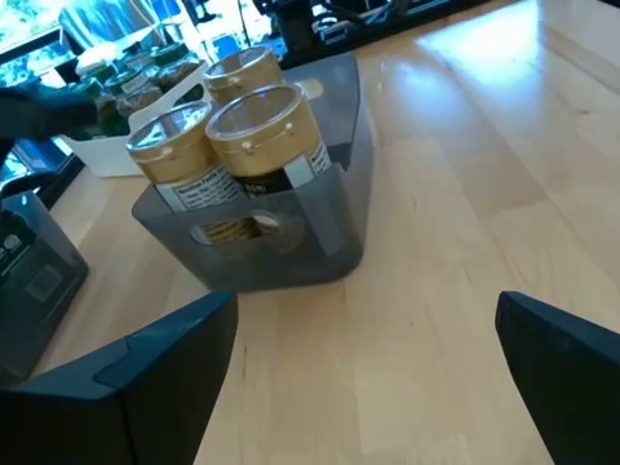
greater camera distance (the spot at pixel (x=315, y=260), the spot at pixel (x=133, y=128)):
The spot at pixel (x=133, y=128)
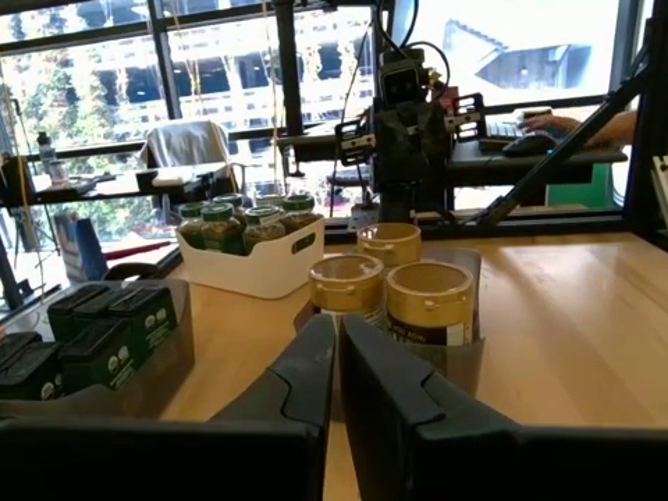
greater camera distance (the spot at pixel (x=640, y=387), the spot at pixel (x=629, y=291)):
The spot at pixel (x=629, y=291)
